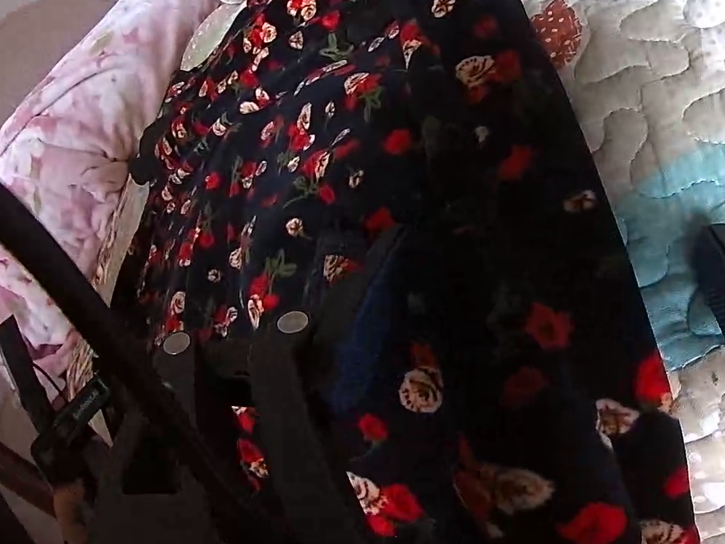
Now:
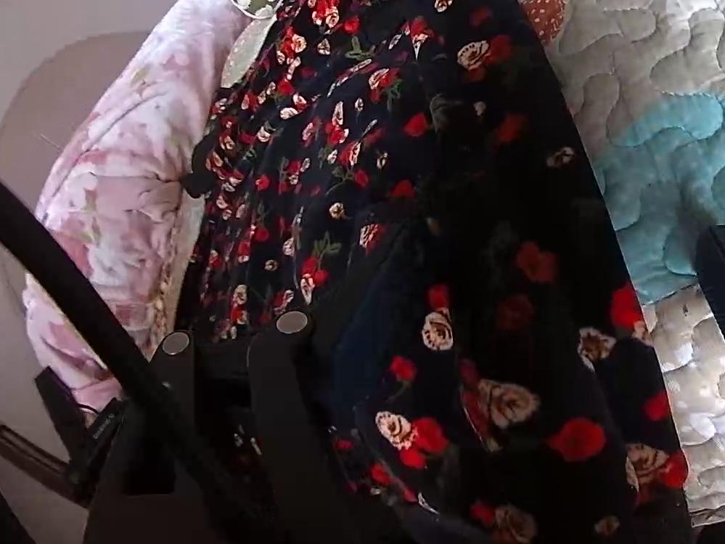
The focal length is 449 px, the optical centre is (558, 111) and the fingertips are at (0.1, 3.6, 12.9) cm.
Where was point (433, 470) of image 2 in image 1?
[406, 541]
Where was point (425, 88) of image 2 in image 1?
[412, 101]
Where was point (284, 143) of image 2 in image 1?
[240, 140]
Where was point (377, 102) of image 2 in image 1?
[352, 109]
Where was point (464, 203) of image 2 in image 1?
[460, 247]
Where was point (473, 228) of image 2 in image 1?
[471, 280]
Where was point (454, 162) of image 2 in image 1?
[448, 196]
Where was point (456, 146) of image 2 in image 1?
[450, 177]
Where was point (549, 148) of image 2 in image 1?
[566, 190]
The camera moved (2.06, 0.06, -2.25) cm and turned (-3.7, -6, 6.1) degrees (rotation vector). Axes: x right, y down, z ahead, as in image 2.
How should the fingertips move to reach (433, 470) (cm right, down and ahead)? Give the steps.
In image 1: (406, 541)
Lens distortion: large, but it mostly cancels out here
With the camera's turn undone = (406, 541) rotated by (3.7, 6, -6.1) degrees = (505, 490)
Parallax in x = 505 - 433 = 72 px
Pixels from centre = 505 - 558 = -53 px
Depth = (focal length · move right - pixels from centre · move ahead) / parallax = (449 · 2.06 - (-53) · (-2.25)) / 72 = (924.94 - 119.25) / 72 = 805.69 / 72 = 11.2 cm
Right of the camera ≈ -4.3 cm
Down from the camera ≈ 12.3 cm
Offset = (right, down, depth) - fingertips = (-4.3, 12.3, 11.2) - (0.1, 3.6, 12.9) = (-4.4, 8.7, -1.7) cm
If I closed now, would that point be between the fingertips? no
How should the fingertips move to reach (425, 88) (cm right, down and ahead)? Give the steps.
In image 1: (412, 101)
Lens distortion: small
With the camera's turn undone = (412, 101) rotated by (3.7, 6, -6.1) degrees = (460, 85)
Parallax in x = 460 - 425 = 35 px
Pixels from centre = 460 - 558 = -98 px
Depth = (focal length · move right - pixels from centre · move ahead) / parallax = (449 · 2.06 - (-98) · (-2.25)) / 35 = (924.94 - 220.5) / 35 = 704.44 / 35 = 20.1 cm
Right of the camera ≈ -6.1 cm
Down from the camera ≈ -1.1 cm
Offset = (right, down, depth) - fingertips = (-6.1, -1.1, 20.1) - (0.1, 3.6, 12.9) = (-6.2, -4.7, 7.2) cm
If I closed now, would that point be between the fingertips? no
